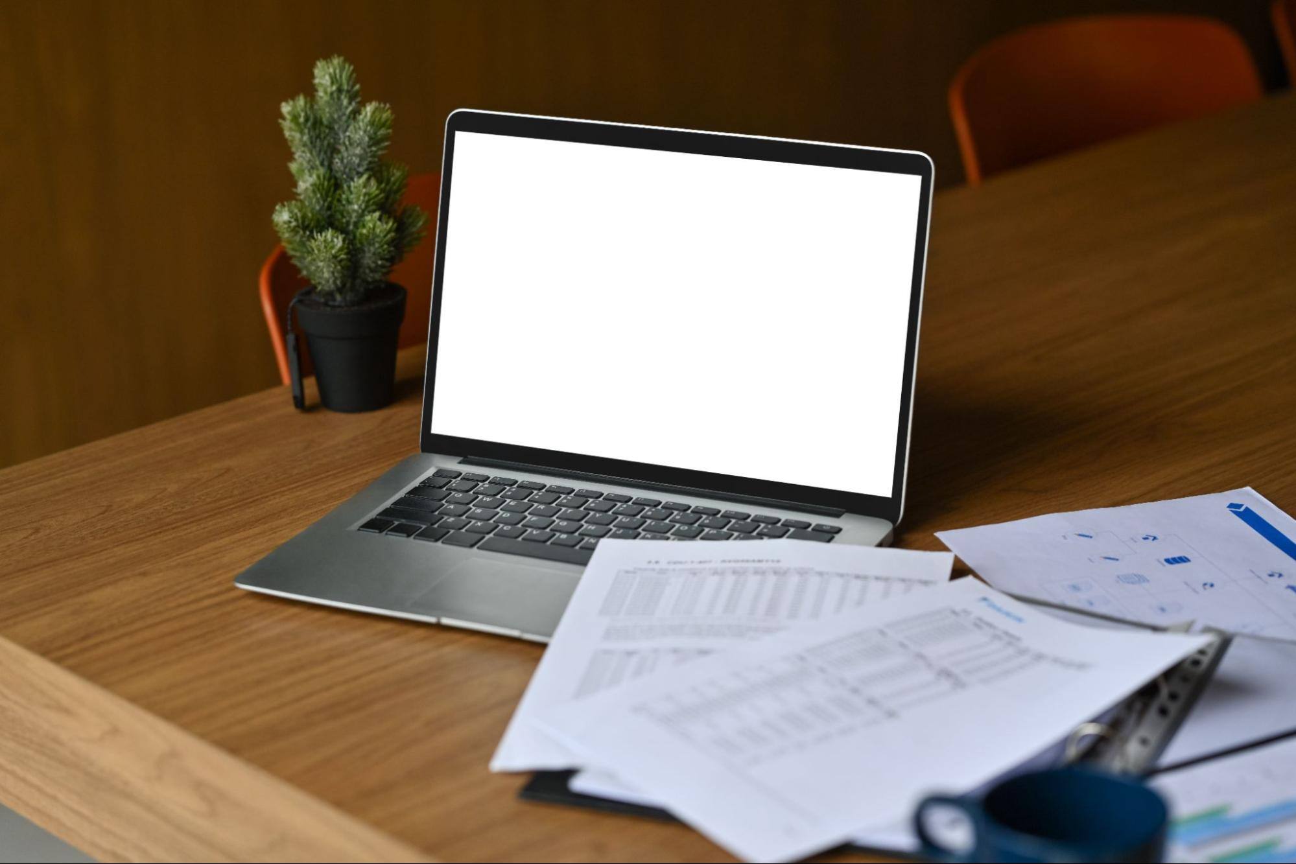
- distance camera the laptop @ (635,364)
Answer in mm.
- About 1294 mm.
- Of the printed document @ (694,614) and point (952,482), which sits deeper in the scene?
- I think point (952,482).
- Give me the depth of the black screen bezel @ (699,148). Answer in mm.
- Around 1277 mm.
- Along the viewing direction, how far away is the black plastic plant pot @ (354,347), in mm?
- Around 1434 mm.
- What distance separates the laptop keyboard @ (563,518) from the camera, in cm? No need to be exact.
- Roughly 125 cm from the viewpoint.
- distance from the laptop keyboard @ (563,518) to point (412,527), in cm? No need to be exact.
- About 9 cm, straight-line.
